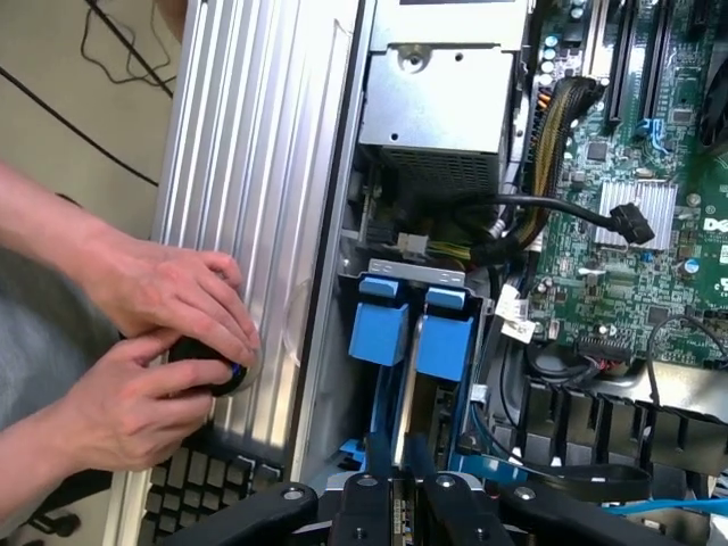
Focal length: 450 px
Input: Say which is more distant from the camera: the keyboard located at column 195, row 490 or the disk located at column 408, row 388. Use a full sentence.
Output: As for the keyboard located at column 195, row 490 and the disk located at column 408, row 388, the farther away is the keyboard.
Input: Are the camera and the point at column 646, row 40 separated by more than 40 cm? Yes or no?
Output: no
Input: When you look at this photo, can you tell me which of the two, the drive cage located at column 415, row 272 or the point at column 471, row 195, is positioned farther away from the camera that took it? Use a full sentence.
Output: For the drive cage located at column 415, row 272 versus the point at column 471, row 195, the deeper object is the point at column 471, row 195.
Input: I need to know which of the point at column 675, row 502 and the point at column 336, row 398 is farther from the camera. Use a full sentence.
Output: Of the two, the point at column 675, row 502 and the point at column 336, row 398, the farther is the point at column 336, row 398.
